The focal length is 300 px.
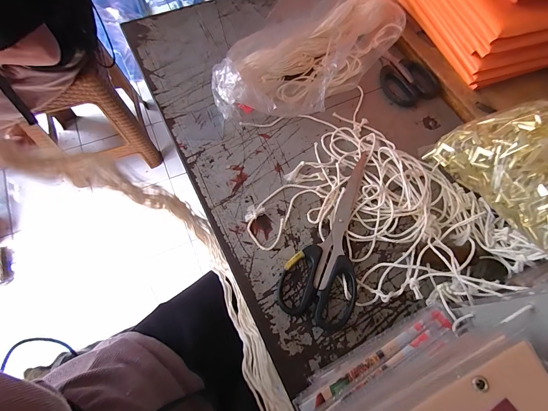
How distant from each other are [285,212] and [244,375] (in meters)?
0.236

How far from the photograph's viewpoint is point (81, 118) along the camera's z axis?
1.354 meters

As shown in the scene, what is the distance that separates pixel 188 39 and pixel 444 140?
36.5 centimetres

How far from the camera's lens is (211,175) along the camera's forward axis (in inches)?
13.50

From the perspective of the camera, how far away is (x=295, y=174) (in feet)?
1.112

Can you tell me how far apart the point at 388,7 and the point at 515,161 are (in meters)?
0.267

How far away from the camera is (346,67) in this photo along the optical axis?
1.314ft

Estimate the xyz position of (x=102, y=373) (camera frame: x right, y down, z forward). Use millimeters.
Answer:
(-209, 207, 386)

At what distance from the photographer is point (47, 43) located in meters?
0.679

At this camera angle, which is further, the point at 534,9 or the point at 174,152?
the point at 174,152

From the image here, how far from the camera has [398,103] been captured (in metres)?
0.385

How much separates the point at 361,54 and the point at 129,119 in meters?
0.945

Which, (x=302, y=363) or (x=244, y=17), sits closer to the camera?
(x=302, y=363)

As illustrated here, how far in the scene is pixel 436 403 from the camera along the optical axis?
16.1cm

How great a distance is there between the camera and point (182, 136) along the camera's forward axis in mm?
360

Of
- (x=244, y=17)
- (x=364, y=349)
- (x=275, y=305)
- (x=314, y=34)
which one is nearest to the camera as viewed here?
(x=364, y=349)

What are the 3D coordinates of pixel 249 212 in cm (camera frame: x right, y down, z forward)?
(-2.5, 0.7, 32.1)

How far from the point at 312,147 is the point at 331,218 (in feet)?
0.306

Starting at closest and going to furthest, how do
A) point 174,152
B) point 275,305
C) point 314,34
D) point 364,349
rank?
point 364,349
point 275,305
point 314,34
point 174,152

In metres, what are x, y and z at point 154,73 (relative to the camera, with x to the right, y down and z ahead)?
(-0.156, -0.174, 0.391)

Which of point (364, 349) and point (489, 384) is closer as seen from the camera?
point (489, 384)

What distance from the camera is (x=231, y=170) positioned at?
0.345 m

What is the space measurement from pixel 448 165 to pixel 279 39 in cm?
25.7
